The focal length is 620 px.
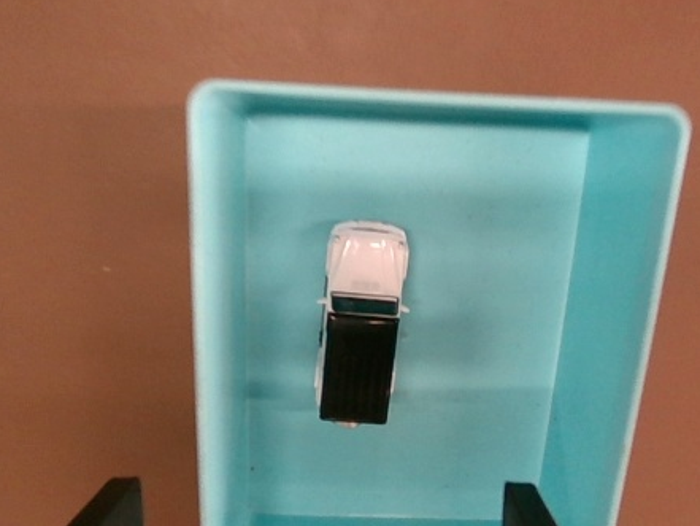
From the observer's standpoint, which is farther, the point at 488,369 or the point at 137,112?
the point at 488,369

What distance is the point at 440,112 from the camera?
37.5 cm

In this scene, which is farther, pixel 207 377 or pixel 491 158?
pixel 491 158

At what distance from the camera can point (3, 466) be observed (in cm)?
44.9

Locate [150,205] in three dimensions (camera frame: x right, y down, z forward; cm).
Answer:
(-12.9, -3.7, 40.1)

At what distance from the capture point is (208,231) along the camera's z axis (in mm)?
321

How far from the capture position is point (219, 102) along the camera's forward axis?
31.6cm

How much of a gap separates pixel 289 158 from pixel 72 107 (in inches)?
5.40

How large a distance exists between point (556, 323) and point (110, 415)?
321 mm

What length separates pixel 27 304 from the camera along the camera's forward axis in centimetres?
41.7

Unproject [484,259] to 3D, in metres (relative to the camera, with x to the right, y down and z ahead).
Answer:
(0.091, -0.002, 0.410)

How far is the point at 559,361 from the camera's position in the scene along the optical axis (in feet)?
1.40

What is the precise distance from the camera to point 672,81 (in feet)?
1.25

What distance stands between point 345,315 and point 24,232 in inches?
8.64

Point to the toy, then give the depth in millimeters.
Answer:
[361, 320], 361 millimeters

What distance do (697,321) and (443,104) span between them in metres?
0.27

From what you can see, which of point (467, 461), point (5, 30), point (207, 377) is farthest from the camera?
point (467, 461)

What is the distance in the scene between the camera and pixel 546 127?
38.7 centimetres
